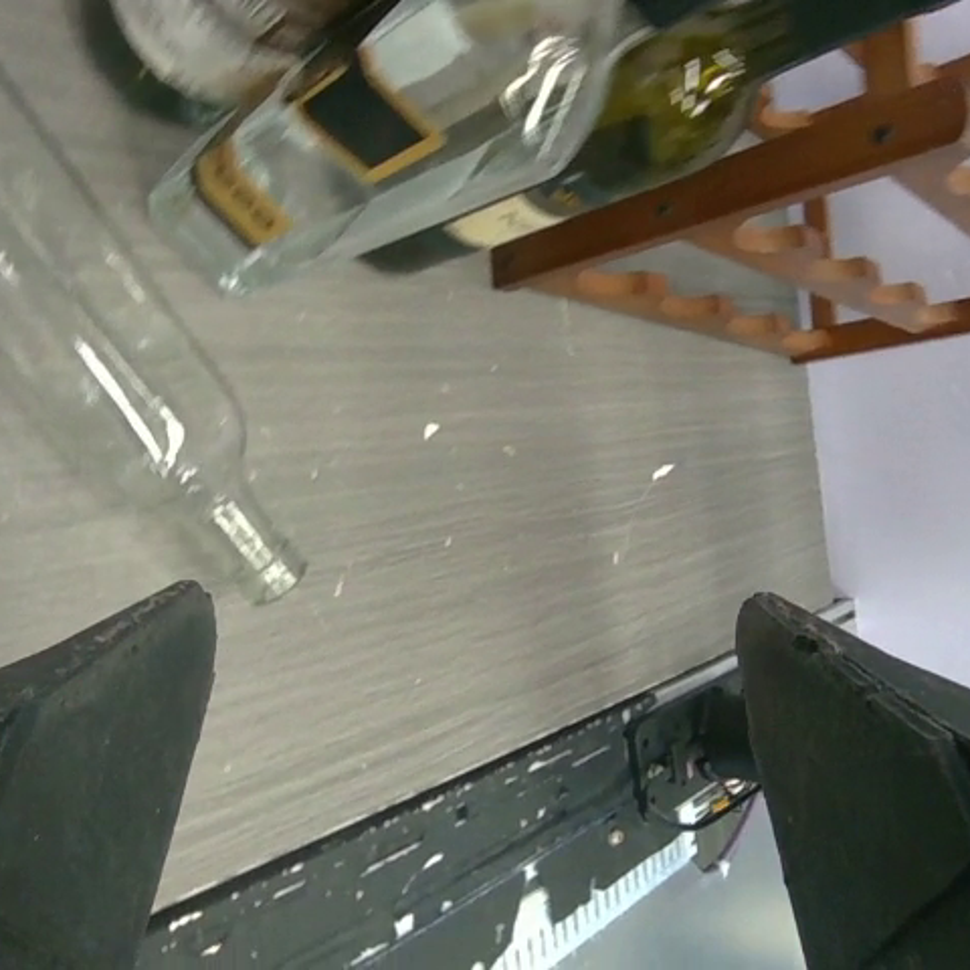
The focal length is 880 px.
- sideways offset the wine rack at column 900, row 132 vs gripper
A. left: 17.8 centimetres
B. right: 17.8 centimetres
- B
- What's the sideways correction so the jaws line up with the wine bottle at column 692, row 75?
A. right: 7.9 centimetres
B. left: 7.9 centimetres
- A
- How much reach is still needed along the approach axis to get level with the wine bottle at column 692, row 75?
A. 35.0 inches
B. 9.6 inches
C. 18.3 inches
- B
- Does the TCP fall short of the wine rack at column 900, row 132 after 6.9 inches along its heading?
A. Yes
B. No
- A
